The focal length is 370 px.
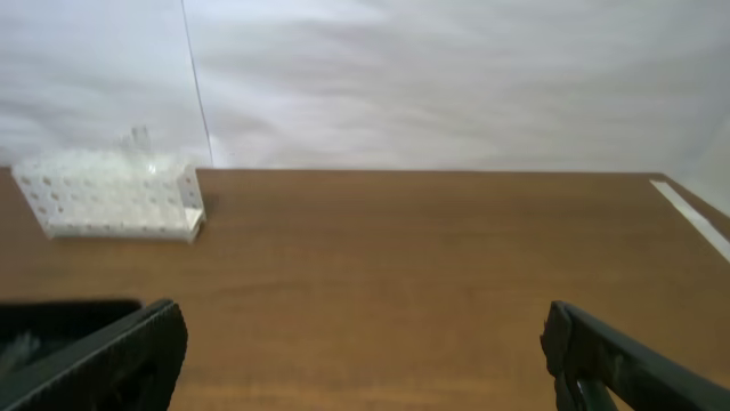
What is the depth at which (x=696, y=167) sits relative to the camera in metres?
0.65

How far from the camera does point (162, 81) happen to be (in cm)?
53.9

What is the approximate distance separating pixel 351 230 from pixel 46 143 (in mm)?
509

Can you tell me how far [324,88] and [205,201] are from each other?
239 mm

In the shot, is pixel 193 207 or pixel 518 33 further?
pixel 518 33

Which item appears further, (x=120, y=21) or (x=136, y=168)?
(x=120, y=21)

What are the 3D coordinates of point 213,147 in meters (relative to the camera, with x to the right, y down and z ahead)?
(-0.240, -0.098, 0.598)

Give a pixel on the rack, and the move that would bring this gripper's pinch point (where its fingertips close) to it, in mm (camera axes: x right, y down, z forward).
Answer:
(108,194), offset (-290, -47, 323)

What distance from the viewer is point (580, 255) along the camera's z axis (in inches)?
18.21

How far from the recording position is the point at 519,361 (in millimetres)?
332

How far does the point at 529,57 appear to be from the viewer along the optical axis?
1.777ft

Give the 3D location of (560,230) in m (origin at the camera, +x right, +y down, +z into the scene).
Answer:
(0.270, 0.029, 0.509)

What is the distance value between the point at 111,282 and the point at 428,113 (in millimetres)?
473

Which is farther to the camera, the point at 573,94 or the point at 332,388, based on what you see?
the point at 573,94

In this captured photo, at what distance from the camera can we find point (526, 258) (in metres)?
0.45

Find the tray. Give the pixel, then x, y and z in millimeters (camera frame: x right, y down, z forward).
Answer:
(46, 325), at (-274, 101, 320)

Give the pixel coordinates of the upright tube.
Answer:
(139,137)

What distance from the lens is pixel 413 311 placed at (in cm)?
37.8

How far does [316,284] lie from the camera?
0.40 meters

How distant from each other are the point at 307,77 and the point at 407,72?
14.7 cm
